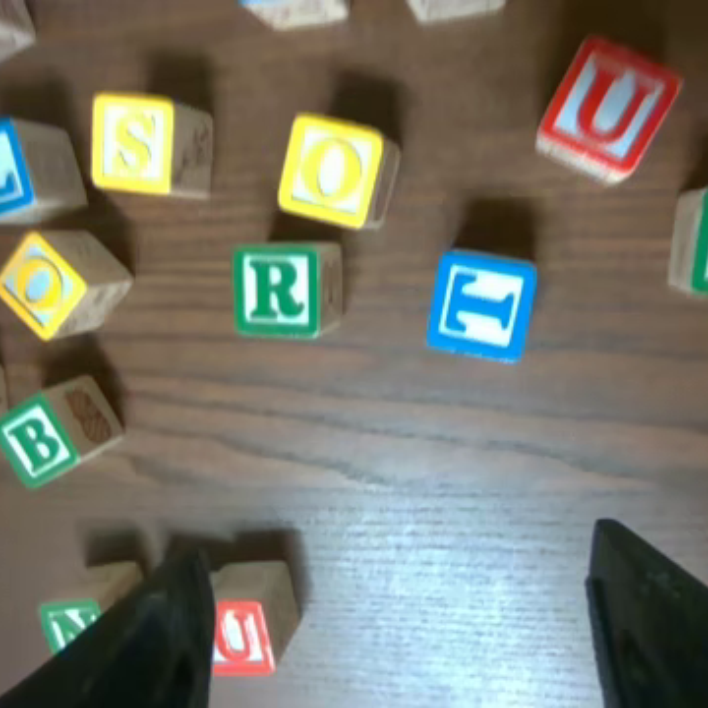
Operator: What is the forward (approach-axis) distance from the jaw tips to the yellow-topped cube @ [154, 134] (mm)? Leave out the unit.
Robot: 149
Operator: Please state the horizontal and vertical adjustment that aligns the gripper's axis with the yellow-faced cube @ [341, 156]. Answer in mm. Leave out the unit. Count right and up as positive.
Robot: (-13, 44)
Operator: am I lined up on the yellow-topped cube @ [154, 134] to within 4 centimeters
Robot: no
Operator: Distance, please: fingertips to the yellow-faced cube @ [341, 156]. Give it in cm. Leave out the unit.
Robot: 14.2
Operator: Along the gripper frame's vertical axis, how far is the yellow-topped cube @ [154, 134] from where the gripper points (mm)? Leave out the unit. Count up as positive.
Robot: 49
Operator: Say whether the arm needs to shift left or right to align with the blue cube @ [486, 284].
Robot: right
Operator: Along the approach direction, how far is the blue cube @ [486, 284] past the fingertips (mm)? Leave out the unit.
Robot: 116
